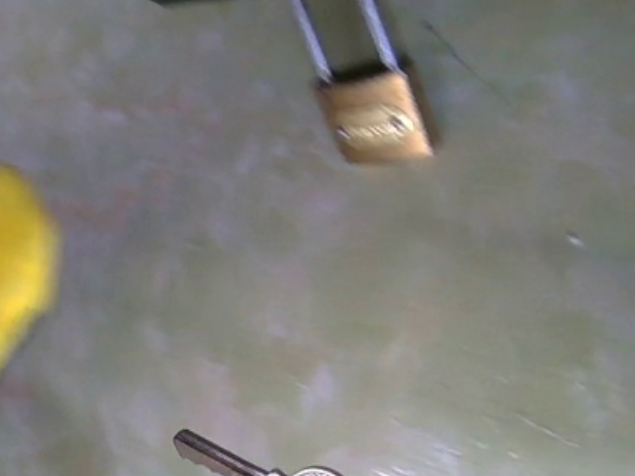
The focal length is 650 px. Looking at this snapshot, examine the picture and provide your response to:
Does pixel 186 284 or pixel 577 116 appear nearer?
pixel 577 116

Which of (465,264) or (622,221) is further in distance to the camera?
(465,264)

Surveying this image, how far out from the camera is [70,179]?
294 millimetres

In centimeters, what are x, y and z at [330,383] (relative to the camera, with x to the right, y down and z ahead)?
(0.4, 4.6, 20.0)

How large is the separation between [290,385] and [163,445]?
0.218 feet

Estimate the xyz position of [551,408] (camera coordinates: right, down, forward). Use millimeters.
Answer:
(59, 43, 159)

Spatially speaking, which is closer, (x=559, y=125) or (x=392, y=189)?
(x=559, y=125)

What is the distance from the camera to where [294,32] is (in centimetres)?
22.6

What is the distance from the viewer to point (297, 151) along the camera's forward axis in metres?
0.219

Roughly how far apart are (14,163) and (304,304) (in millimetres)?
195

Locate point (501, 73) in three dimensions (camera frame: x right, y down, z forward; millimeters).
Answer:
(50, -45, 179)

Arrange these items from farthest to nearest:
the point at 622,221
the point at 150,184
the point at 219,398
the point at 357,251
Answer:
the point at 150,184, the point at 219,398, the point at 357,251, the point at 622,221

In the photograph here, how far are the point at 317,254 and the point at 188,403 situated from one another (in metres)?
0.078

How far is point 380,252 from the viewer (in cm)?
19.5

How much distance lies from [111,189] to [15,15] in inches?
5.10

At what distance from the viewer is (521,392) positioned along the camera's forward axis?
0.540 feet

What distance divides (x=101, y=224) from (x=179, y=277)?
54mm

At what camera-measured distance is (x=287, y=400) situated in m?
0.208

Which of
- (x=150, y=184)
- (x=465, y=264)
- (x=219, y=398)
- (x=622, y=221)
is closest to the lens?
(x=622, y=221)

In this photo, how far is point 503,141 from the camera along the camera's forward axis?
177mm

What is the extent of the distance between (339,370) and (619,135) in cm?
10.3

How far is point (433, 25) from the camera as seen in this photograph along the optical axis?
0.194 meters

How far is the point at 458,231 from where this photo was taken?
181 mm
